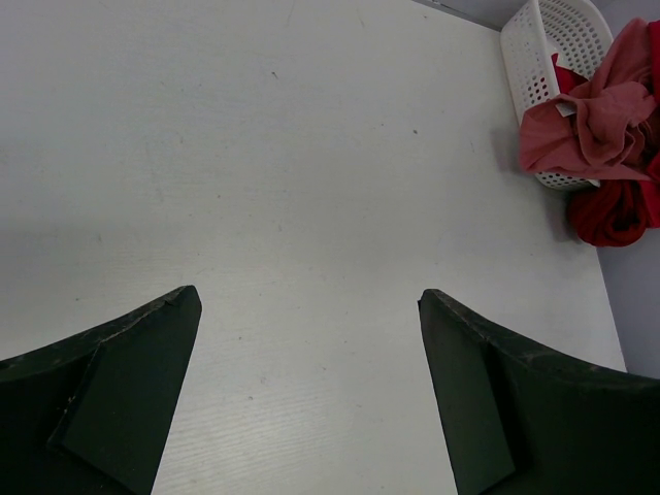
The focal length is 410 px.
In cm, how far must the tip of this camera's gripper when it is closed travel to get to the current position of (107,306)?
25.1

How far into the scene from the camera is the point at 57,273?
0.318 metres

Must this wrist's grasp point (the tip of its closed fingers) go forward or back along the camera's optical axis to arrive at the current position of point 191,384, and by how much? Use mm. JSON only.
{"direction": "forward", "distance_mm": 200}

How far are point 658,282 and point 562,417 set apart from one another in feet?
2.728

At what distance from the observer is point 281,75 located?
1.509 ft

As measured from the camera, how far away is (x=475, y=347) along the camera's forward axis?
95 millimetres

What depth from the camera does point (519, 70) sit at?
2.142 feet

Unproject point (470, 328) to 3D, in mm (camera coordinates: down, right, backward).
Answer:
(19, 37, -101)

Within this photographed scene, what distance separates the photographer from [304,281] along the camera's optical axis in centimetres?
42.2

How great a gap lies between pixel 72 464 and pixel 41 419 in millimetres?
15

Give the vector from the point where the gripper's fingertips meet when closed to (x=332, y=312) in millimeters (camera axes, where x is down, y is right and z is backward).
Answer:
(48, 16, -281)

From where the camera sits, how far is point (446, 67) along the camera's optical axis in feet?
1.997

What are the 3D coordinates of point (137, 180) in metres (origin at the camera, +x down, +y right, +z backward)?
(-0.063, -0.166, -0.362)

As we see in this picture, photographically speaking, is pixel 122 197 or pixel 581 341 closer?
pixel 122 197

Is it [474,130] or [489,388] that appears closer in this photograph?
[489,388]

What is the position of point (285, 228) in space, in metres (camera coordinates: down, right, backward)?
(-0.024, -0.039, -0.423)

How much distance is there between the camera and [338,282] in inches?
17.38

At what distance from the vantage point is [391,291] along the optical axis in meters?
0.474

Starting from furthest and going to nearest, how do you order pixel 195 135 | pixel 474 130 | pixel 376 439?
pixel 474 130 > pixel 376 439 > pixel 195 135

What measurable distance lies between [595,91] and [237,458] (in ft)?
2.316

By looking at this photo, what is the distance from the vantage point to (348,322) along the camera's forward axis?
43.8cm

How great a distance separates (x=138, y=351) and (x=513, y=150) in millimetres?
678

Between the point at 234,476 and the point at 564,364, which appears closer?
the point at 564,364

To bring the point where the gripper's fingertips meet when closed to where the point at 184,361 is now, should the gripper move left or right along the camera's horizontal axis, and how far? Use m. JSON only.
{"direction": "left", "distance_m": 0.042}

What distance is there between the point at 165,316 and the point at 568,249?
0.716 meters

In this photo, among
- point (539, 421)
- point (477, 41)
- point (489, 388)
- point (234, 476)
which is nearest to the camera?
point (539, 421)

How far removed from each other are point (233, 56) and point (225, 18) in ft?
0.151
